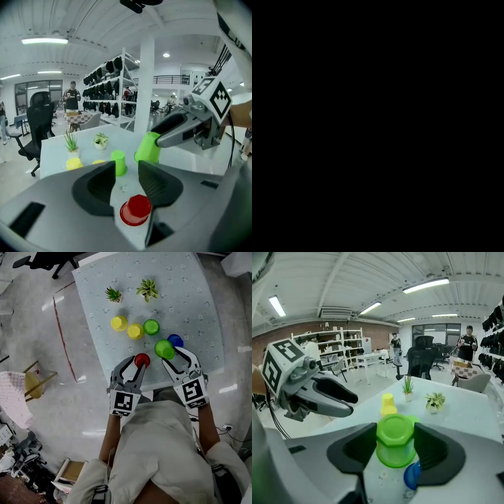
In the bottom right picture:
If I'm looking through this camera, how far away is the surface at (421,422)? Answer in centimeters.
27.3
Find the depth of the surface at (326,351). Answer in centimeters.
343.9
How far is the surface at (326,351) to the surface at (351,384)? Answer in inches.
79.4
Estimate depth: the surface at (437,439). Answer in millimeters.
53
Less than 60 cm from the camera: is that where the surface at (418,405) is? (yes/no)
yes
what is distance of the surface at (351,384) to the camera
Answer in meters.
2.711
